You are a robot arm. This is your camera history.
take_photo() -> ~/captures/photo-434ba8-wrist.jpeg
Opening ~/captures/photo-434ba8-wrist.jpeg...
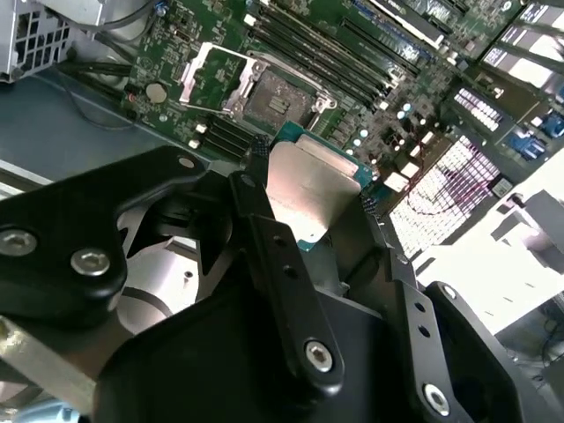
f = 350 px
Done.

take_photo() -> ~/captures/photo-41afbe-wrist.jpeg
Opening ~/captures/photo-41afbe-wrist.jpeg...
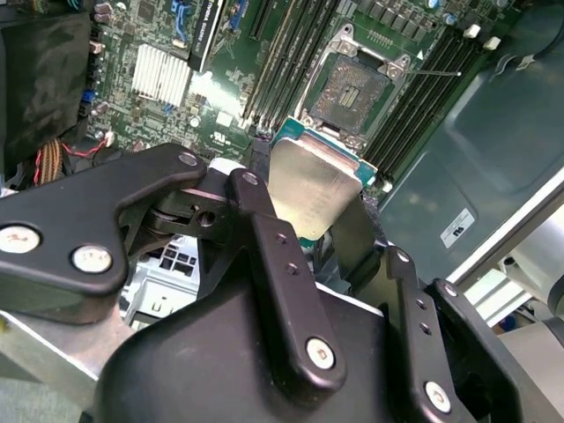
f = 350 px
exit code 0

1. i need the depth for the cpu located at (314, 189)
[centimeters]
15 centimeters
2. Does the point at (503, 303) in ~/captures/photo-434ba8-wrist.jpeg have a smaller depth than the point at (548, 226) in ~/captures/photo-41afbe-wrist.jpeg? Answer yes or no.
no
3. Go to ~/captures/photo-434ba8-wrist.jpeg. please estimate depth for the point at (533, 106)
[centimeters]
25 centimeters
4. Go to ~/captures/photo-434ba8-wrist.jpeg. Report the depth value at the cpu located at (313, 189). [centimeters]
15 centimeters
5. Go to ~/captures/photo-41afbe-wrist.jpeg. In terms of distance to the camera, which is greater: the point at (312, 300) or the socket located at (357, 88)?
the socket located at (357, 88)
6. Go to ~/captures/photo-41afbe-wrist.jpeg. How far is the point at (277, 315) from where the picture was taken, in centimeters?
6 centimeters
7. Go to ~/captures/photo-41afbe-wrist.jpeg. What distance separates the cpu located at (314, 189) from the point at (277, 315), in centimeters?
9 centimeters
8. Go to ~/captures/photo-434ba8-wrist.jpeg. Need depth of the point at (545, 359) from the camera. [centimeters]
205 centimeters
